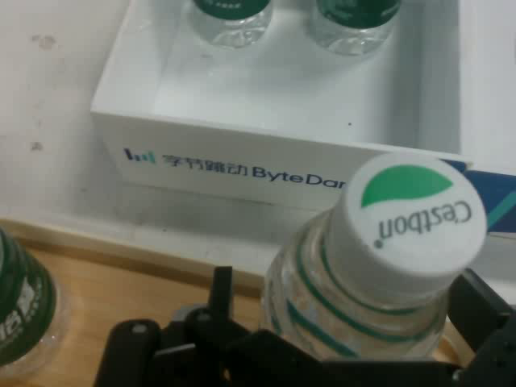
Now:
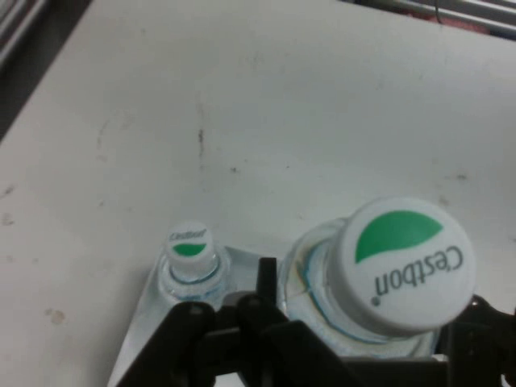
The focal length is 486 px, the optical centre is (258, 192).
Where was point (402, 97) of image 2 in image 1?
out of view
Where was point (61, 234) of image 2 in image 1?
out of view
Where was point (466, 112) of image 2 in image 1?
out of view
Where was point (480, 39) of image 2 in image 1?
out of view
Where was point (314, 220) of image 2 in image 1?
out of view
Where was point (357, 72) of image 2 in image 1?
out of view
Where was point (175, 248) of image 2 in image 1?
out of view
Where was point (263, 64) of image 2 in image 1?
out of view
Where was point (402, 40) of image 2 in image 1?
out of view
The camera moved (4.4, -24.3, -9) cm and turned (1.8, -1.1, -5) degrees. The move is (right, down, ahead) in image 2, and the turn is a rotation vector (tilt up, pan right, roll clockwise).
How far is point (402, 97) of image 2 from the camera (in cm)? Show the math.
Match in image 1: out of view, so can't triangulate
Depth by eye ≈ 61.5 cm
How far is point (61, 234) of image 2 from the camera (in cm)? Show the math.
Match in image 1: out of view, so can't triangulate
Depth by eye ≈ 52.1 cm
